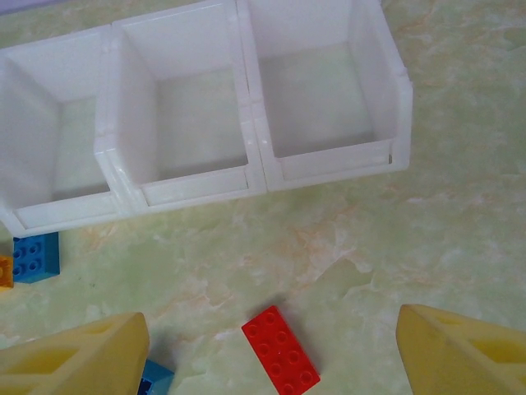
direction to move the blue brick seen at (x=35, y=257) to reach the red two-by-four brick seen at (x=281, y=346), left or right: right
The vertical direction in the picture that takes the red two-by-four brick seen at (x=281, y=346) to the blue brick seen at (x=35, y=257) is up.
